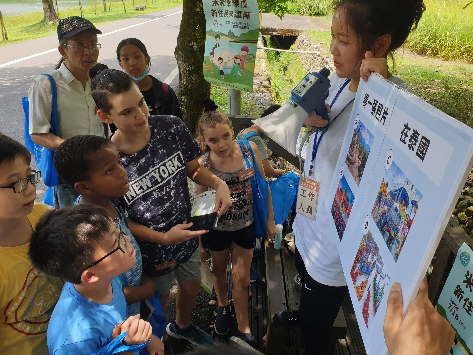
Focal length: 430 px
[request] Is the blue tote bag located at column 39, row 149 at less than 4 metres from the camera?
[reply] yes
[request] How much distance separates the camera from the metal pipe located at column 288, row 51?
[reply] approximately 4.16 metres
[request] Give me the depth of the spot at pixel column 231, row 24.
[reply] approximately 2.35 metres
[request] distance from camera to the lanyard?
[reply] approximately 1.54 metres
[request] Could you tell me how far apart the spot at pixel column 367, row 17 and the metal pipe located at column 288, row 51 really are?
[reply] approximately 2.91 metres
[request] Compute the depth of the blue sneaker located at column 190, row 335 in camera coordinates.
[reply] approximately 2.01 metres
[request] Compute the norm of the vector from the blue sneaker located at column 190, row 335 to the spot at pixel column 231, row 24.
[reply] approximately 1.63 metres
[request] Between the lanyard located at column 325, row 130 and the blue tote bag located at column 39, row 149, how far is it?
[reply] approximately 1.39 metres
